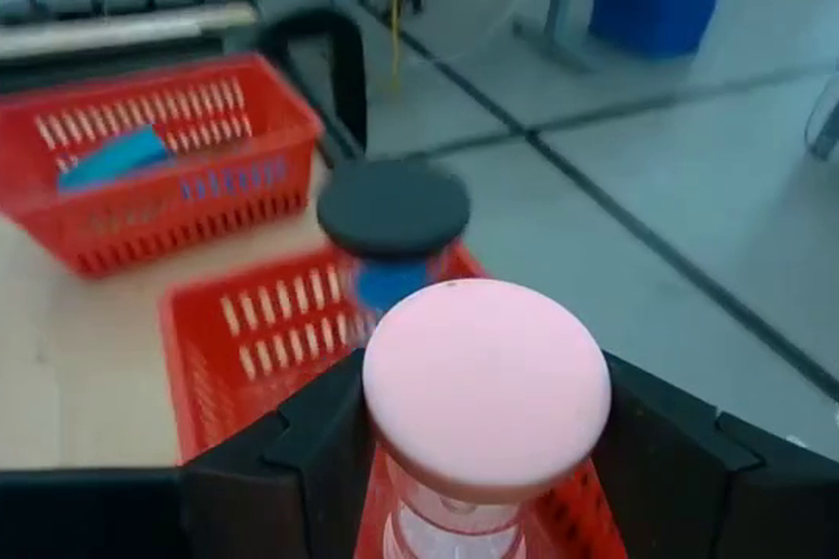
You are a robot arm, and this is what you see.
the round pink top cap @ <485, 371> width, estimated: 4.2 centimetres.
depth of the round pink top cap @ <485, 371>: 8.6 centimetres.
